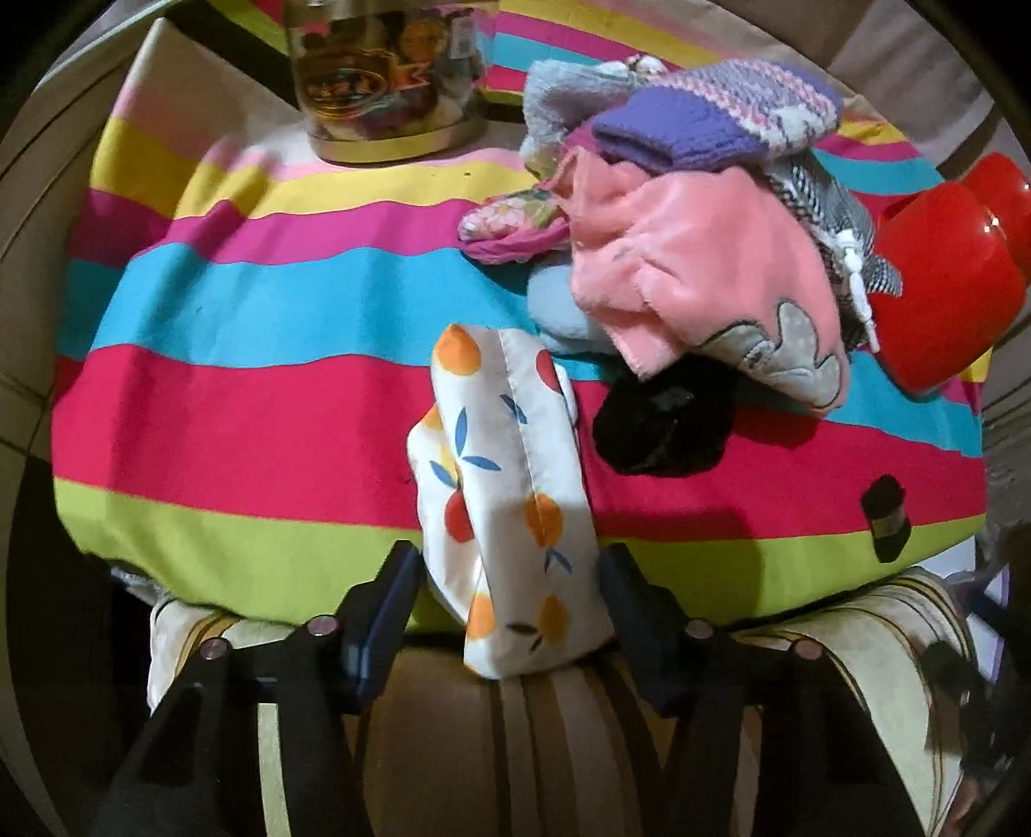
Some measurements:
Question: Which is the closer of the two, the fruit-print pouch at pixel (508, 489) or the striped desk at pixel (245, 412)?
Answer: the fruit-print pouch

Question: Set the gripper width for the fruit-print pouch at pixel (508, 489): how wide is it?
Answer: 4.9 centimeters

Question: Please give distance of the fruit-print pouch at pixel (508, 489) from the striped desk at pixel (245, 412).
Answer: 10.4 centimeters

